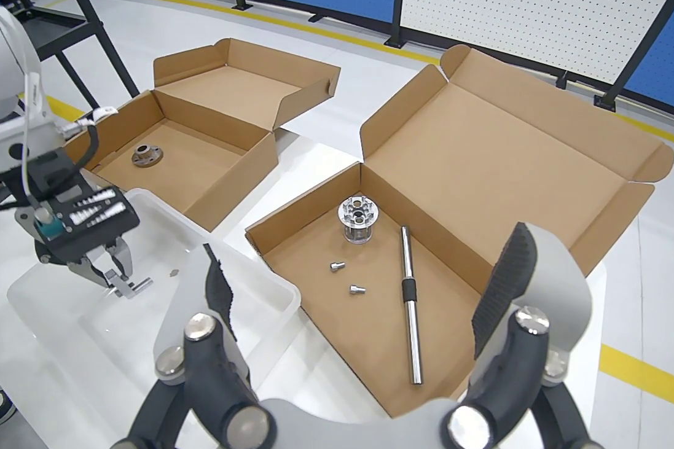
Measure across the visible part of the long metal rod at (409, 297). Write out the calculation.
True size ≈ 20.5 cm
Edge pixels: (404, 226), (416, 384)
Size in pixels = √((416 - 404)² + (384 - 226)²) = 158 px
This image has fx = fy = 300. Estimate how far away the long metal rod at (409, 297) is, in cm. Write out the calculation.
Depth = focal length × true size / size in pixels = 300 × 20.5 / 158 = 38.9 cm
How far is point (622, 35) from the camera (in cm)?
127.4
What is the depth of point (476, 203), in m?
0.407
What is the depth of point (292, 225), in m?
0.446
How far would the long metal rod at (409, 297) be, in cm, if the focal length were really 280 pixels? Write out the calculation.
Depth = focal length × true size / size in pixels = 280 × 20.5 / 158 = 36.3 cm
